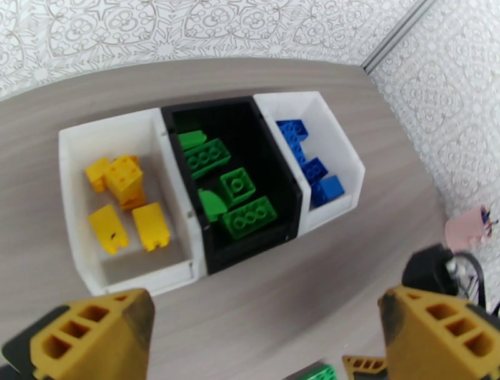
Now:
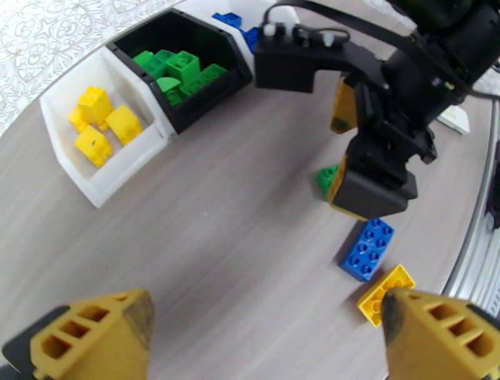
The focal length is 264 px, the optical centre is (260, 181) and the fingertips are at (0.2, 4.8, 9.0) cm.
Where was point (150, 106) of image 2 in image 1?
[193, 245]
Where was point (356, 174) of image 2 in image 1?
out of view
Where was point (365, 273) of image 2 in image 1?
out of view
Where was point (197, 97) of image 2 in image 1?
[240, 249]
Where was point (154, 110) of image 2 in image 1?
[195, 251]
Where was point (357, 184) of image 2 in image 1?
out of view
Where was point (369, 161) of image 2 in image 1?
out of view
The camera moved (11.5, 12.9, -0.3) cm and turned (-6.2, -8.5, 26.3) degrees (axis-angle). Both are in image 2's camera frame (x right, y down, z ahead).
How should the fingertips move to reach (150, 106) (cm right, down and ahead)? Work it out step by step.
Same point in image 1: (193, 245)
Lens distortion: too large to triangulate
Estimated depth ≈ 24.7 cm
Right of the camera ≈ -11.4 cm
Down from the camera ≈ -7.8 cm
From the fingertips = (right, down, depth) − fingertips = (-11.4, -7.8, 24.7) − (0.2, 4.8, 9.0) = (-11.6, -12.6, 15.7) cm
Is that point where the fingertips would close? no
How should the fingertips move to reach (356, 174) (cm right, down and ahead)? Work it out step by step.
Same point in image 1: out of view, so can't triangulate
Estimated depth ≈ 15.3 cm
Right of the camera ≈ 5.8 cm
Down from the camera ≈ -0.4 cm
From the fingertips = (right, down, depth) − fingertips = (5.8, -0.4, 15.3) − (0.2, 4.8, 9.0) = (5.6, -5.2, 6.3) cm
Is that point where the fingertips would close? no
